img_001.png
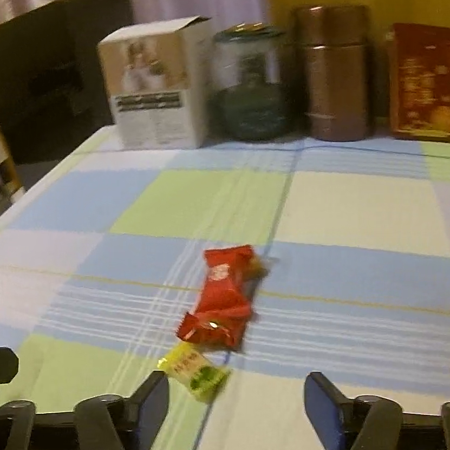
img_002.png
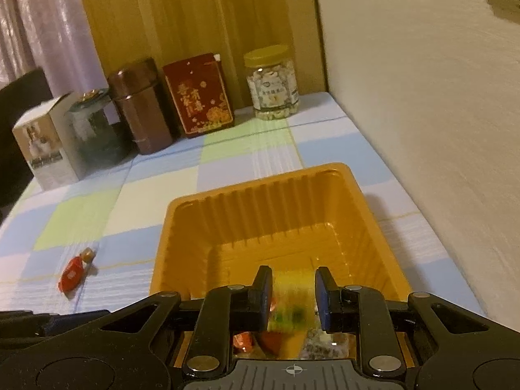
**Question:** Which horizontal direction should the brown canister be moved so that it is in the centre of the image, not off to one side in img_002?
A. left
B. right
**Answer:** B. right

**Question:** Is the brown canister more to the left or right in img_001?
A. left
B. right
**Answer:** B. right

